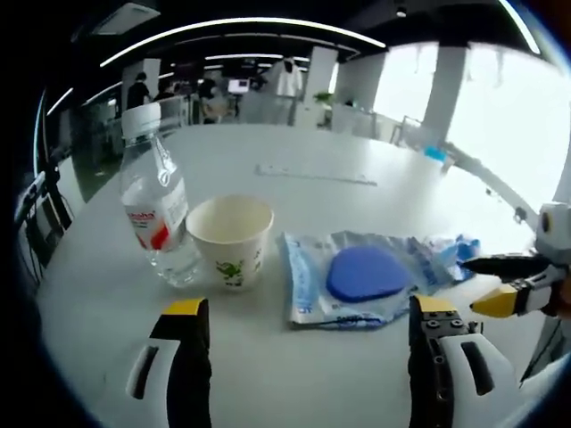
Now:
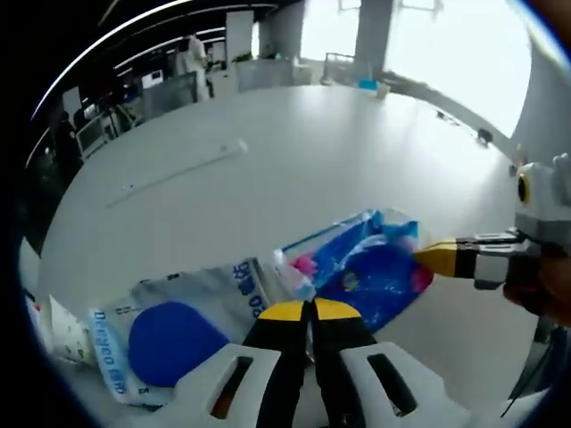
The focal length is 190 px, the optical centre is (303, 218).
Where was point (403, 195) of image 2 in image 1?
[464, 236]
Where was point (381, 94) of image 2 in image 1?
[447, 165]
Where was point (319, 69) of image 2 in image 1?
[389, 127]
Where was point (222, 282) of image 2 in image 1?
[396, 244]
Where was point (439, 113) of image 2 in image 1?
[487, 190]
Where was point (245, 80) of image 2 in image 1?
[336, 122]
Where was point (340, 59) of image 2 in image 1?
[414, 124]
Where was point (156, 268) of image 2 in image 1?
[341, 230]
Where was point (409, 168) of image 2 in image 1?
[466, 223]
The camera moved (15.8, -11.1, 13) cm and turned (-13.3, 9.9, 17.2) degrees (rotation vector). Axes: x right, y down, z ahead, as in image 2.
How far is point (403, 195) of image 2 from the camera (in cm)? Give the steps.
Match in image 1: (464, 236)
Lens distortion: too large to triangulate
Depth ≈ 24.2 cm
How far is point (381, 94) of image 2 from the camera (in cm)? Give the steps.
Match in image 1: (447, 165)
Lens distortion: too large to triangulate
Depth ≈ 73.4 cm
